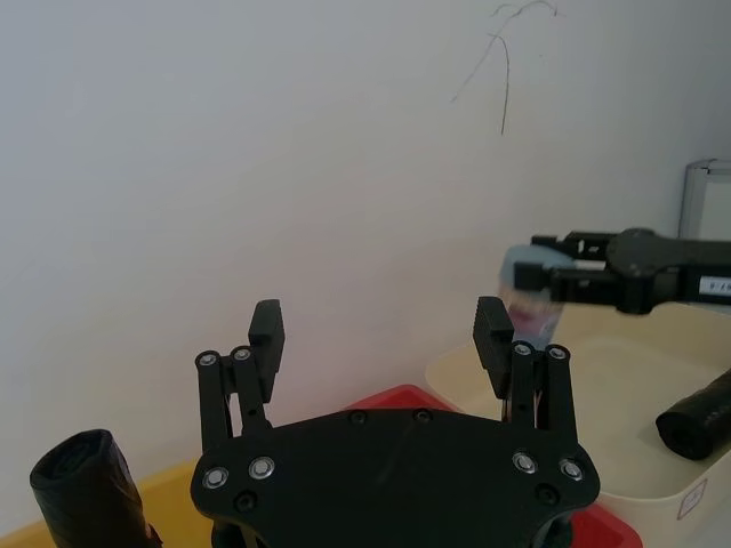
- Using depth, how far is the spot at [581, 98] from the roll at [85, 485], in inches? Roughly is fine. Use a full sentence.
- From the spot at [581, 98] to the roll at [85, 485] it is 25 inches.
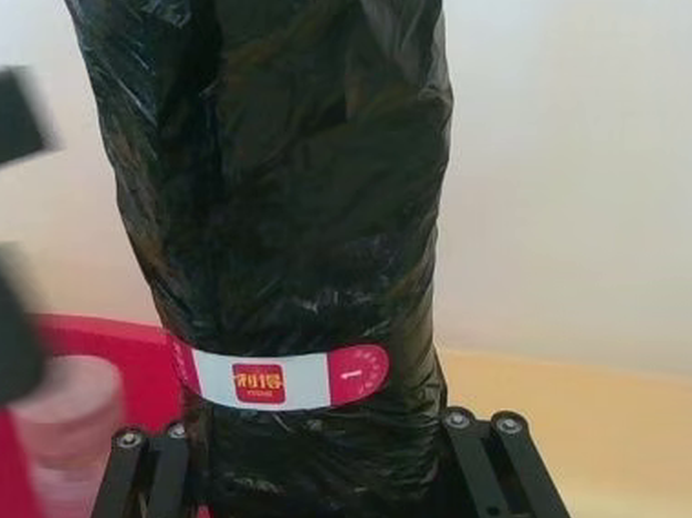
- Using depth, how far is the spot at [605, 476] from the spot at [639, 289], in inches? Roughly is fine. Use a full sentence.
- From the spot at [605, 476] to the spot at [639, 289] it is 4 inches.
